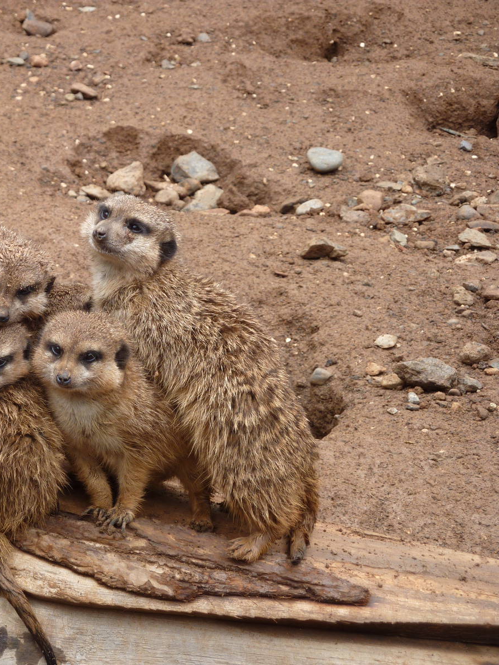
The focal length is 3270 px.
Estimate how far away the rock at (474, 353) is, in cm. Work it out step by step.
Endpoints: (458, 357), (490, 348)
Actual size ~ 3.6 cm
Apparent size = sqrt((490 - 458)**2 + (357 - 348)**2) = 33 px
Distance from the camera = focal length * actual size / apparent size = 3270 * 3.6 / 33 = 356.7 cm
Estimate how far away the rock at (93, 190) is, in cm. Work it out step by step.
Endpoints: (80, 187), (109, 196)
Actual size ~ 3.9 cm
Apparent size = sqrt((109 - 80)**2 + (196 - 187)**2) = 30 px
Distance from the camera = focal length * actual size / apparent size = 3270 * 3.9 / 30 = 425.1 cm
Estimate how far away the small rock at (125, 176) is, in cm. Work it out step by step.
Endpoints: (106, 182), (144, 182)
Actual size ~ 4.9 cm
Apparent size = 144 - 106 = 38 px
Distance from the camera = focal length * actual size / apparent size = 3270 * 4.9 / 38 = 421.7 cm
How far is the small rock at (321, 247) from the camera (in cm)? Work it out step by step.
Endpoints: (300, 253), (347, 252)
Actual size ~ 5.6 cm
Apparent size = sqrt((347 - 300)**2 + (253 - 252)**2) = 47 px
Distance from the camera = focal length * actual size / apparent size = 3270 * 5.6 / 47 = 389.6 cm
